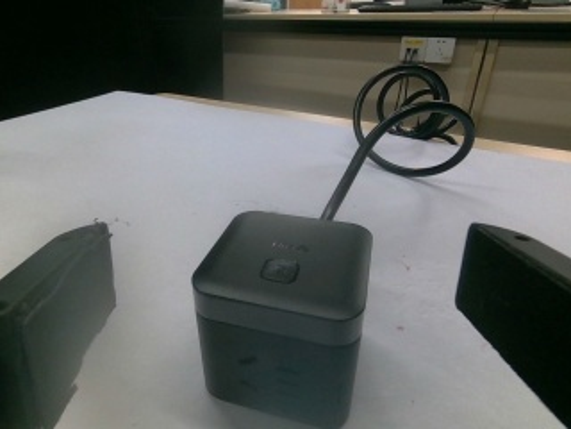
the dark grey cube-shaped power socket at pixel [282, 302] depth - 12 cm
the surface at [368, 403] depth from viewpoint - 16 cm
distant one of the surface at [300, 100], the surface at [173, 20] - the surface at [300, 100]
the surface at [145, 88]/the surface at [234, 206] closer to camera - the surface at [234, 206]
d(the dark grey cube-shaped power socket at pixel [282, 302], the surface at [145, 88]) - 115 cm
